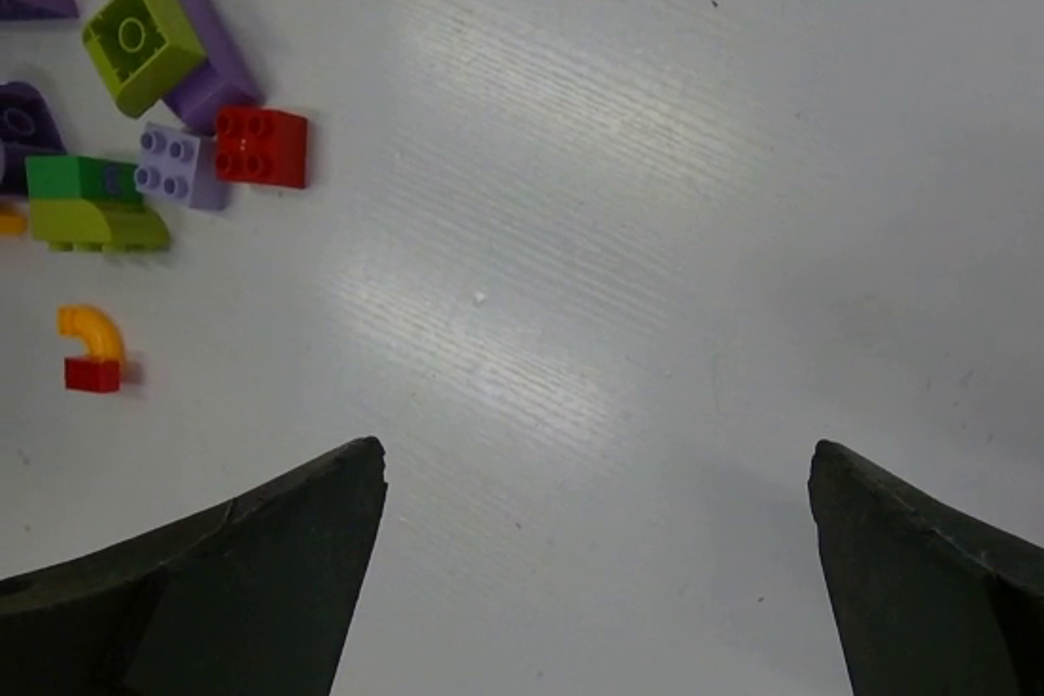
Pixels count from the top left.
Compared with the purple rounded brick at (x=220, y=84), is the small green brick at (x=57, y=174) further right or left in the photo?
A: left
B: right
A
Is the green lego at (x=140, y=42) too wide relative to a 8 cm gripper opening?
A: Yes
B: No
B
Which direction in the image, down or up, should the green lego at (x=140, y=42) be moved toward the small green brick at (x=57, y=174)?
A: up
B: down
B
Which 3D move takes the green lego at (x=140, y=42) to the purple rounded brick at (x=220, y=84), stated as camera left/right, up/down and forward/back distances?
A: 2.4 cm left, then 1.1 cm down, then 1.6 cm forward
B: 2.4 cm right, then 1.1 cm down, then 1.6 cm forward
B
